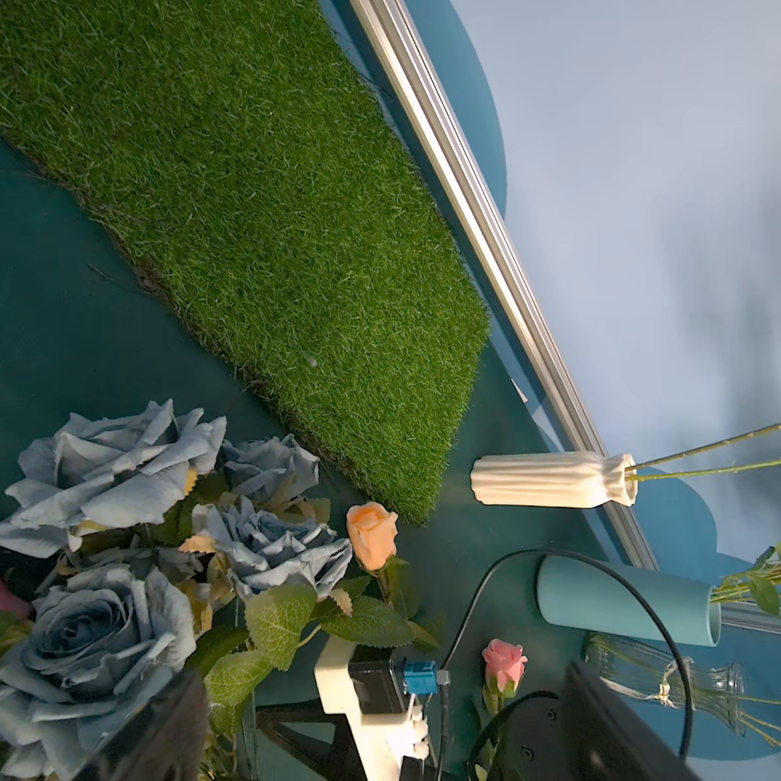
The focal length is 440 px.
3D distance between the white ribbed vase @ (580, 478) and the blue vase @ (584, 600) ... 231 mm
the white ribbed vase @ (580, 478) overall length ... 169 mm
farther item, the white ribbed vase @ (580, 478) vs the blue vase @ (584, 600) ... the blue vase
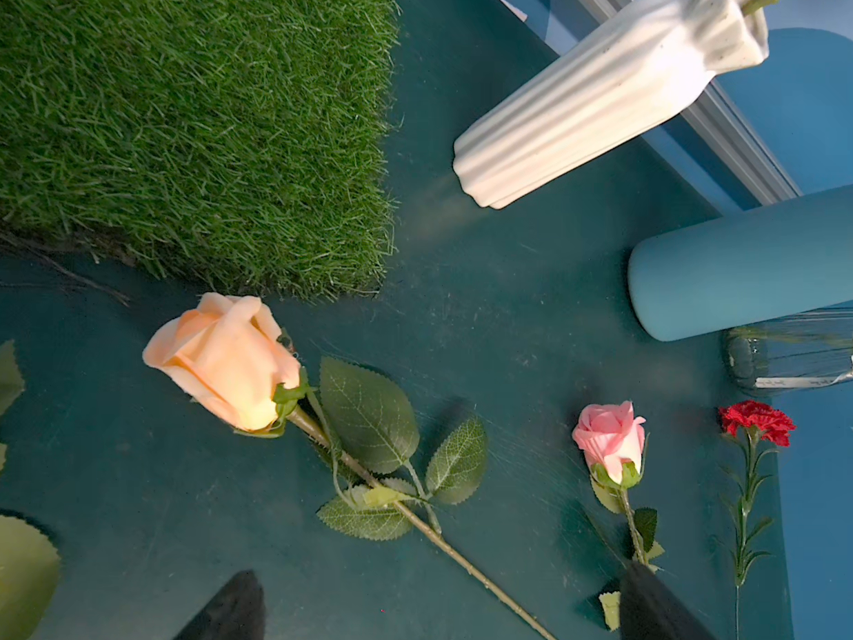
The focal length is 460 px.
3D distance between the white ribbed vase @ (645, 62) and the red carnation @ (751, 412) ... 418 mm
farther item, the red carnation @ (751, 412) vs the white ribbed vase @ (645, 62) ... the red carnation
